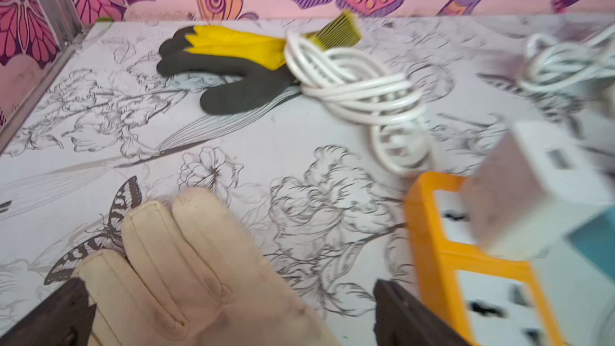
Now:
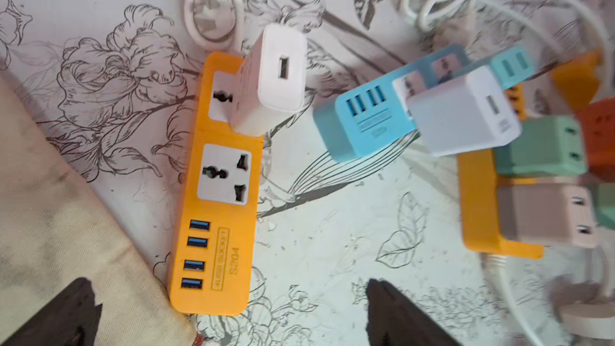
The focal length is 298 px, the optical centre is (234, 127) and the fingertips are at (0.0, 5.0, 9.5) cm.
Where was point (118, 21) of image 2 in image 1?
[311, 161]
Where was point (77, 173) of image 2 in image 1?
[313, 308]
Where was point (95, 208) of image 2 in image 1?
out of view
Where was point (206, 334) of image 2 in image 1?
out of view
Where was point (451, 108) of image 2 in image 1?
out of view
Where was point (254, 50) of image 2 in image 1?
[501, 151]
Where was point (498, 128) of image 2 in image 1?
out of view
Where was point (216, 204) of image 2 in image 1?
out of view
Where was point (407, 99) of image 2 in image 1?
out of view
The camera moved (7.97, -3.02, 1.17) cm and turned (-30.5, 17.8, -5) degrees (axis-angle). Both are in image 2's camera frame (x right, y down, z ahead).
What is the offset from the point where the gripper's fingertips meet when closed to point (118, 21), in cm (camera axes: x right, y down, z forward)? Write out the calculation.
Same point in image 1: (311, 161)
Lens distortion: small
With the camera's turn undone = (311, 161) rotated by (30.5, -17.8, 5) degrees = (221, -2)
Parallax in x = 221 - 118 = 103 px
Pixels from centre = 221 - 234 = -13 px
Depth = (focal length · move right - pixels from centre · move ahead) / parallax = (298 · 7.97 - (-13) · 1.17) / 103 = (2375.06 - (-15.21)) / 103 = 2390.27 / 103 = 23.2 cm
Right of the camera ≈ -9.1 cm
Down from the camera ≈ -7.8 cm
Offset = (right, down, depth) - fingertips = (-9.1, -7.8, 23.2) - (0.0, 5.0, 9.5) = (-9.1, -12.8, 13.7) cm
Between the fingers? no
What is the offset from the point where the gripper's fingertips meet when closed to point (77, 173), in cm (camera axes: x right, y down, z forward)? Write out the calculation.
Same point in image 1: (313, 308)
Lens distortion: small
With the camera's turn undone = (313, 308) rotated by (30.5, -17.8, 5) degrees = (205, 130)
Parallax in x = 205 - 77 = 128 px
Pixels from centre = 205 - 234 = -29 px
Depth = (focal length · move right - pixels from centre · move ahead) / parallax = (298 · 7.97 - (-29) · 1.17) / 128 = (2375.06 - (-33.93)) / 128 = 2408.99 / 128 = 18.8 cm
Right of the camera ≈ -9.9 cm
Down from the camera ≈ 2.7 cm
Offset = (right, down, depth) - fingertips = (-9.9, 2.7, 18.8) - (0.0, 5.0, 9.5) = (-9.9, -2.3, 9.3) cm
Between the fingers? no
